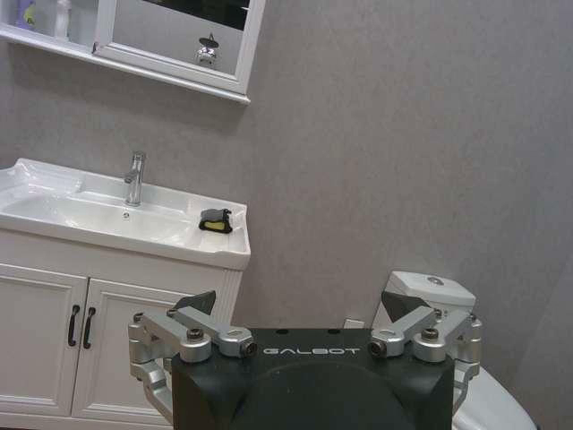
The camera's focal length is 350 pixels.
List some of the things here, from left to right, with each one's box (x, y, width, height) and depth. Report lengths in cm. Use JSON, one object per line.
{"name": "white sink", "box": [0, 159, 251, 111], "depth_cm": 106.4}
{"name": "white bathroom cabinet", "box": [0, 228, 242, 202], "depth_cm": 88.2}
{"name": "white bathroom cabinet", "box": [0, 0, 266, 104], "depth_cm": 106.2}
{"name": "chrome faucet", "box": [124, 150, 22, 56], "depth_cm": 113.9}
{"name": "white toilet", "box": [372, 271, 164, 159], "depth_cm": 118.7}

